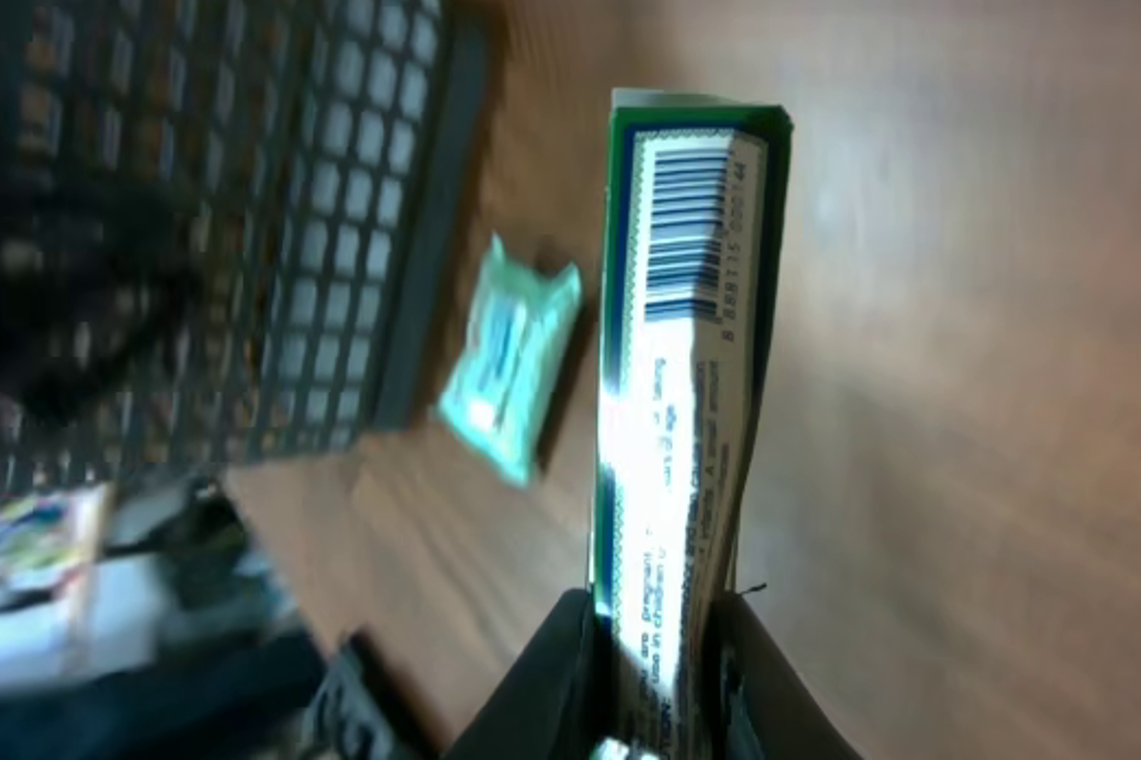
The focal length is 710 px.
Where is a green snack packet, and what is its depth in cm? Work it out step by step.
Position in the image: (496, 397)
Endpoints: (481, 451), (536, 273)
Span in the image = sqrt((536 - 481)**2 + (451 - 273)**2) = 186 px
Actual span ~ 11.0 cm
Distance = focal length * actual span / span in the image = 710 * 11.0 / 186 = 42.0 cm
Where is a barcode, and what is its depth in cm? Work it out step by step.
Position in the image: (690, 169)
Endpoints: (679, 318), (691, 150)
Span in the image = sqrt((691 - 679)**2 + (318 - 150)**2) = 168 px
Actual span ~ 2.0 cm
Distance = focal length * actual span / span in the image = 710 * 2.0 / 168 = 8.5 cm
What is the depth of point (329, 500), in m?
0.622
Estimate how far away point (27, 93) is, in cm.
31.0
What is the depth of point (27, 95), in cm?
31.0
